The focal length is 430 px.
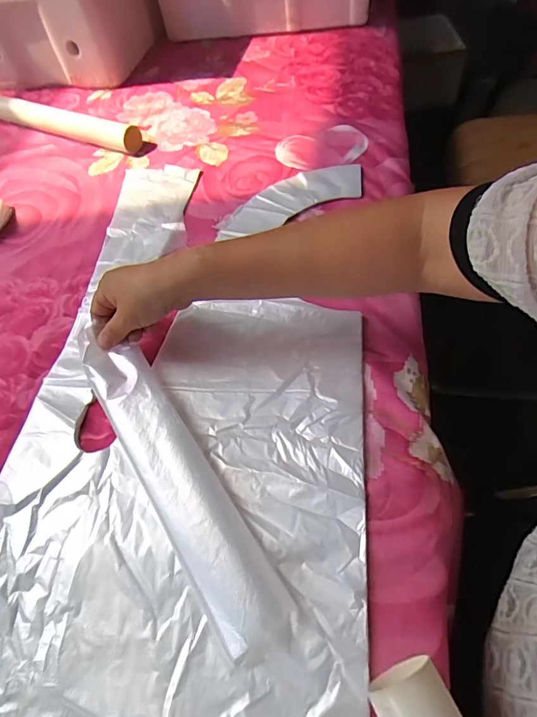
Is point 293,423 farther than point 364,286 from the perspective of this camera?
Yes

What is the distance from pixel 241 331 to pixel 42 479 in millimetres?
218

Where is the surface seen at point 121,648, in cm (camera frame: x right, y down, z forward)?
(-10.0, 19.6, 30.2)

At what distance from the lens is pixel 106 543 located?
1.101 ft

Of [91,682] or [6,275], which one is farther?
[6,275]

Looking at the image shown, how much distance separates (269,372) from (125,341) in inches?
5.49

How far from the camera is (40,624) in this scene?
1.018ft

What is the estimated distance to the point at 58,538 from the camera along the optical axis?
1.117 feet

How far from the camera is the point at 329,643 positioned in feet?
0.95

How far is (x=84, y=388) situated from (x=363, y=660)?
1.025 ft

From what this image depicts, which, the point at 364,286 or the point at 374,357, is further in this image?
the point at 374,357

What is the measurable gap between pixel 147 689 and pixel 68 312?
0.35 metres

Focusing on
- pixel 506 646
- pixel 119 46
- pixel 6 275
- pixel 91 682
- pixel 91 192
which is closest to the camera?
pixel 91 682

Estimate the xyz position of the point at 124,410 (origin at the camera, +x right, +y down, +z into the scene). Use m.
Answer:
(-0.123, 0.044, 0.371)

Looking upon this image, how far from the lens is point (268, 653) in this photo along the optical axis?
0.953 feet

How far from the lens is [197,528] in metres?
0.32

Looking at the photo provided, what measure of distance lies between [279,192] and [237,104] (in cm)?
24.6

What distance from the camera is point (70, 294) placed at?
488mm

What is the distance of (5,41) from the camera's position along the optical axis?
71.0 cm

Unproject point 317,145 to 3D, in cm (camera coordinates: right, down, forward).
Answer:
(6.9, -29.7, 59.3)

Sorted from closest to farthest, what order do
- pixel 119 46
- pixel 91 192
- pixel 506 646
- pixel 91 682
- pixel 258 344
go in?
pixel 91 682, pixel 506 646, pixel 258 344, pixel 91 192, pixel 119 46

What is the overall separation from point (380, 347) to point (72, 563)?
31.3 centimetres

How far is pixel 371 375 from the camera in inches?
15.50
